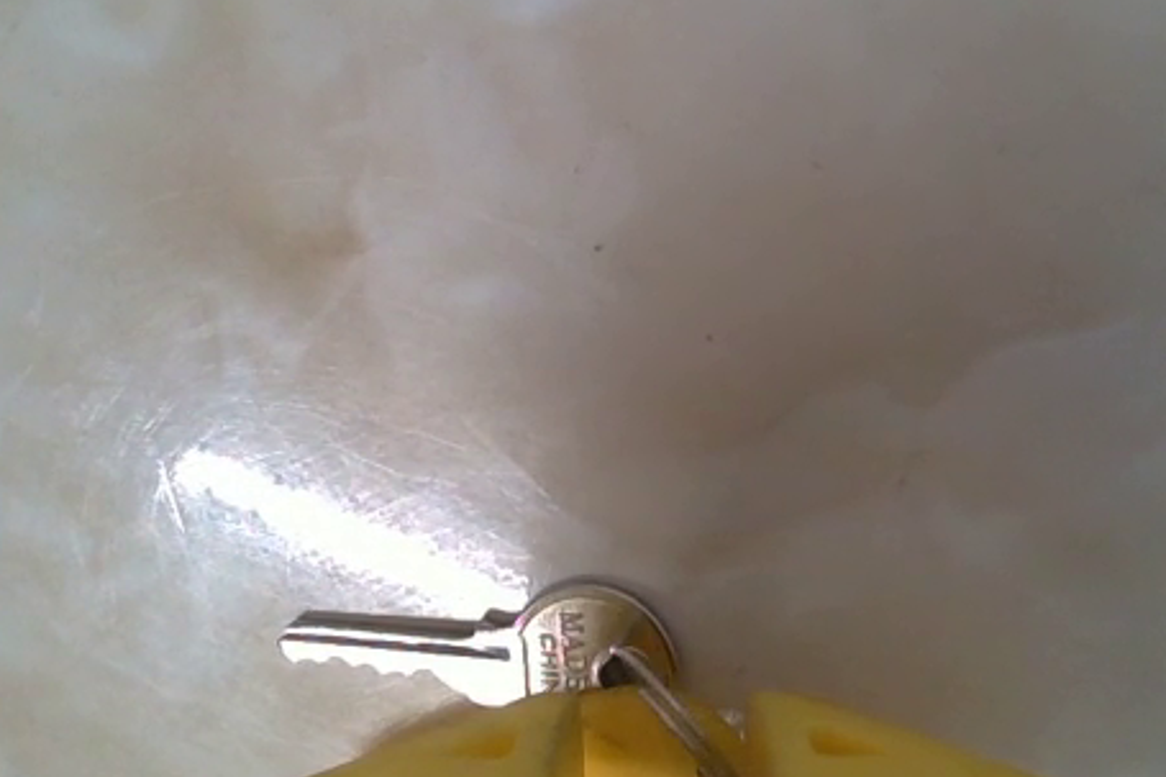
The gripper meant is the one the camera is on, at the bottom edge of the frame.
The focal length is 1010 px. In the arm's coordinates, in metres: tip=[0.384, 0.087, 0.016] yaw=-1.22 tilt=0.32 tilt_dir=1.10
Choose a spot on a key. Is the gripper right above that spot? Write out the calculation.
Key: at (495, 657)
Spot straight below the gripper: (673, 720)
Gap right in the picture ≈ -0.019 m
Gap up in the picture ≈ 0.003 m
Picture right, in the arm's axes = (cos(yaw), sin(yaw)) = (cos(-1.22), sin(-1.22)) = (0.344, -0.939)
Picture up, in the arm's axes = (-sin(yaw), cos(yaw)) = (0.939, 0.344)
Move = gap right × picture right + gap up × picture up = -0.019 × (0.344, -0.939) + 0.003 × (0.939, 0.344) = (-0.004, 0.019) m
Target = tip + move = (0.384, 0.087) + (-0.004, 0.019) = (0.380, 0.106) m
Length of the move = √((-0.004)² + 0.019²) = 0.019 m
Lined up (within 0.02 m)? 0.019 < 0.02, so yes
